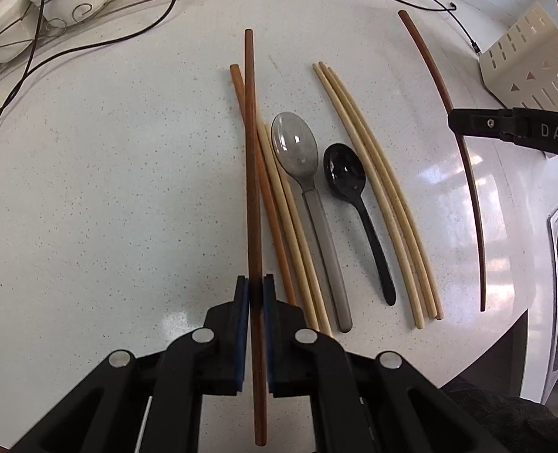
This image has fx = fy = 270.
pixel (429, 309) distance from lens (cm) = 18.8
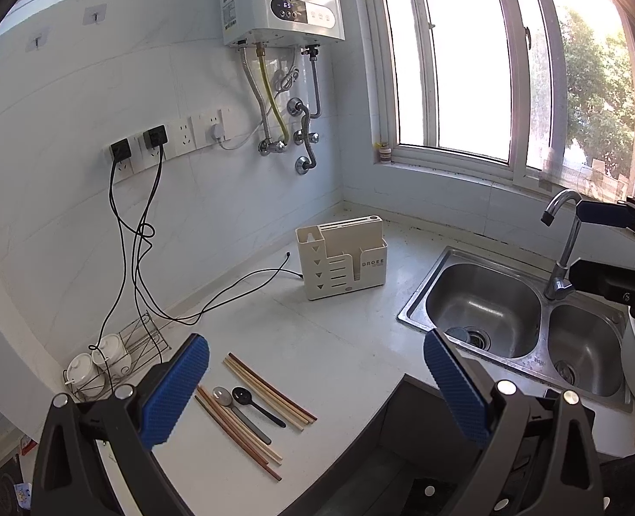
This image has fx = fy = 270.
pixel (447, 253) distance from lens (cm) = 74.7
